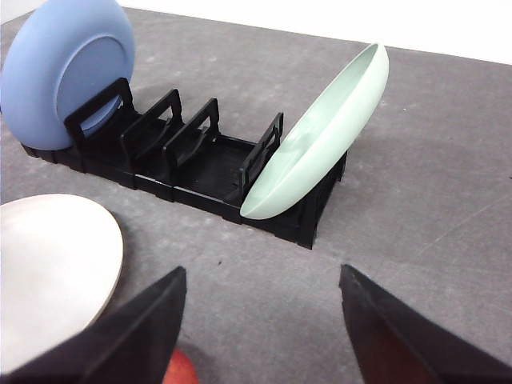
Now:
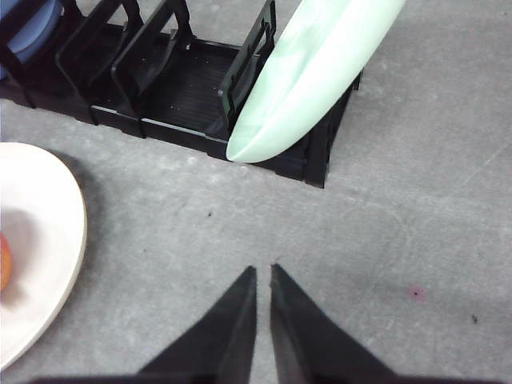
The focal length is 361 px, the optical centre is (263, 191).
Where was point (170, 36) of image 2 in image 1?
[202, 131]
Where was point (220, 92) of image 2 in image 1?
[241, 169]
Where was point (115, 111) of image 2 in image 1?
[154, 179]
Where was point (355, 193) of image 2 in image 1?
[336, 255]
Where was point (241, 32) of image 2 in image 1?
[254, 133]
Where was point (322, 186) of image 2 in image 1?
[310, 248]
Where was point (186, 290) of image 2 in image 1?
[195, 320]
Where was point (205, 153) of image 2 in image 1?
[220, 216]
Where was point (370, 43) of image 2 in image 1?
[344, 142]
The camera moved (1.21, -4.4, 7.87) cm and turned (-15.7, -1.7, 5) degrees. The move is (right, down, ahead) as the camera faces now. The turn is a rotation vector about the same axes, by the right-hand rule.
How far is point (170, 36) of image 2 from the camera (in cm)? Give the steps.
Match in image 1: (202, 131)
Lens distortion: small
Without the rotation = (202, 131) rotated by (15.7, 1.7, -5) degrees = (198, 28)
Shift in x = 198 - 170 = 28 px
Pixels from centre = 198 - 263 = -65 px
Depth = (focal length × move right - pixels from centre × move ahead) / shift = (361 × 1.21 - (-65) × 7.87) / 28 = (436.81 - (-511.55)) / 28 = 948.36 / 28 = 33.9 cm
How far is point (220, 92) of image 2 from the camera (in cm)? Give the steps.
Match in image 1: (241, 169)
Lens distortion: small
Without the rotation = (241, 169) rotated by (15.7, 1.7, -5) degrees = (244, 67)
Shift in y = 67 - 92 = -25 px
Pixels from centre = 67 - 191 = -124 px
Depth = (focal length × move down - pixels from centre × move ahead) / shift = (361 × (-4.4) - (-124) × 7.87) / (-25) = (-1588.4 - (-975.88)) / (-25) = -612.52 / (-25) = 24.5 cm
